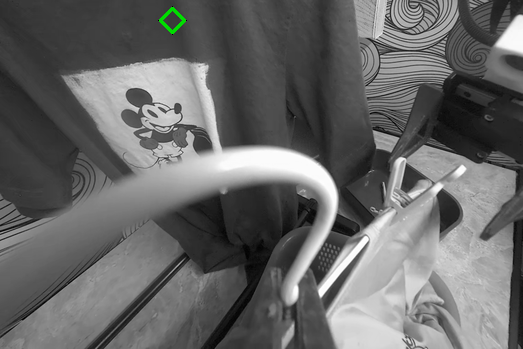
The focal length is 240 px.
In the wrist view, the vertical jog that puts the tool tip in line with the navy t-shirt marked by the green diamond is 85 mm up.
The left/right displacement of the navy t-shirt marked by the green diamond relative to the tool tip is 108 mm left.
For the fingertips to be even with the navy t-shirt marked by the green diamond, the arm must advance 190 mm.
